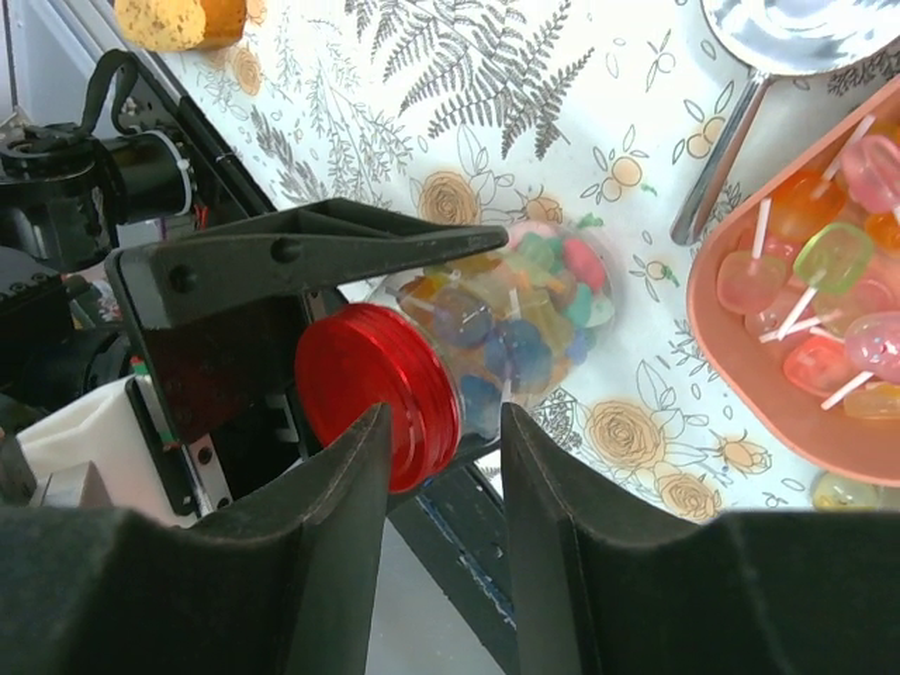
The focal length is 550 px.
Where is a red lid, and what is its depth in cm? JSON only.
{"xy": [363, 357], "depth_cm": 16.9}
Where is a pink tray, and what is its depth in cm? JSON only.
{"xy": [858, 449], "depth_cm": 18.4}
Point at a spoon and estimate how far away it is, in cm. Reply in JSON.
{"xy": [785, 38], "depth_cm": 16.1}
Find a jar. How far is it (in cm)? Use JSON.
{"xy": [457, 338], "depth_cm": 17.9}
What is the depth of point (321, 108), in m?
0.321
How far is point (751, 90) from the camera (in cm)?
16.7
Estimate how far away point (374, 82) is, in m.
0.290
